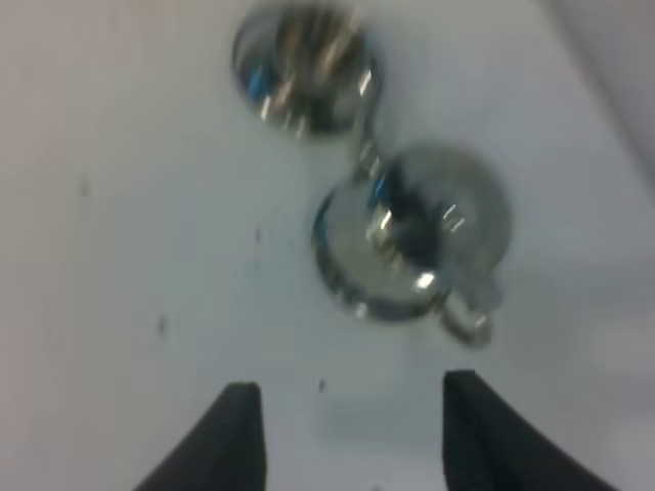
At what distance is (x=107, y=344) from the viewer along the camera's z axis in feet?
1.184

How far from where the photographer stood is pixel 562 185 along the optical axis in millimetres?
441

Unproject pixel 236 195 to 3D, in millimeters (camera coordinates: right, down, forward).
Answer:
(-60, -33, 402)

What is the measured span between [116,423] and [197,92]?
21.2 cm

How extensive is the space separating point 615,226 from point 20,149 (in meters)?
0.392

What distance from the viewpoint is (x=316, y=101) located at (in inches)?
16.11

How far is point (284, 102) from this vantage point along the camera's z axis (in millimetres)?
410

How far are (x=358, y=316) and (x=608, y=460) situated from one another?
0.188 metres

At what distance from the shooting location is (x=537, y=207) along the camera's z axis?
43.1 centimetres

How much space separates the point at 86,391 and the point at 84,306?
0.048m

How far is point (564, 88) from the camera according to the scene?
18.90 inches

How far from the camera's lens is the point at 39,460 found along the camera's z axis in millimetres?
335

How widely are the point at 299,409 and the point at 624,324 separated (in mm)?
228

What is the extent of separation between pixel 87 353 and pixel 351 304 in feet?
0.512

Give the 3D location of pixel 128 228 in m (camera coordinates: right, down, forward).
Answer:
(-0.123, -0.011, 0.381)

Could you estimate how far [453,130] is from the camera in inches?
17.73

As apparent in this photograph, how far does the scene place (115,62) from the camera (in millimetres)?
404

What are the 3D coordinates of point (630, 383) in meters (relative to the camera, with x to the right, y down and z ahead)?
(0.200, 0.091, 0.419)
